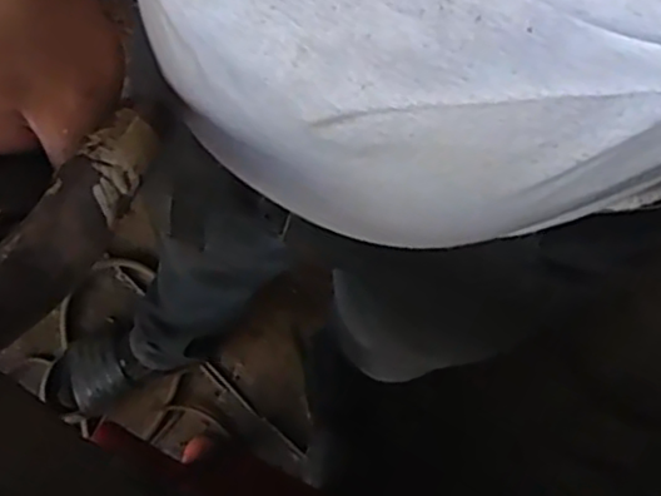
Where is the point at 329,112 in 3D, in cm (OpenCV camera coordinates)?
(-0.1, -4.1, 24.0)

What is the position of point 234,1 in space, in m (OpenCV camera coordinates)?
(-0.030, -0.075, 0.239)

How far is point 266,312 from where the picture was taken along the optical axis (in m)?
1.208

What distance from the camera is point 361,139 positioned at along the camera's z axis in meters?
0.256

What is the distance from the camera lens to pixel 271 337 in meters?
1.201

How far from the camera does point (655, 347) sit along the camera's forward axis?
1291 mm

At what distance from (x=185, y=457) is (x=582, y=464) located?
23.13 inches

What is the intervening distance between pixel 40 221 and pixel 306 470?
3.123 feet

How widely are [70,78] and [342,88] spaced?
0.397 feet

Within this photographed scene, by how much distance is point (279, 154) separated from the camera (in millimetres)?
288

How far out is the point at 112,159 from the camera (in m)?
0.268

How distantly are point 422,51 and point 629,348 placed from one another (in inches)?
45.89

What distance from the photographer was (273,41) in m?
0.239

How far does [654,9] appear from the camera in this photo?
0.610ft

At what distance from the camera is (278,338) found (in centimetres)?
120.1

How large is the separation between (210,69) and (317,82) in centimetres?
4.8

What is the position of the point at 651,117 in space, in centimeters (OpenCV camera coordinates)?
(9.4, -3.9, 24.7)
